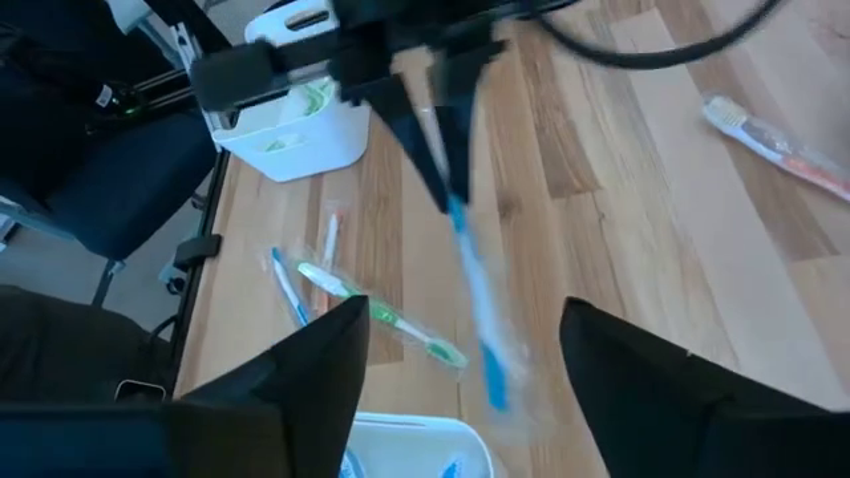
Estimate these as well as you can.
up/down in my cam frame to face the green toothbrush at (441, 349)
Down.
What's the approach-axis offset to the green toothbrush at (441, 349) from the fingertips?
18.1 cm.
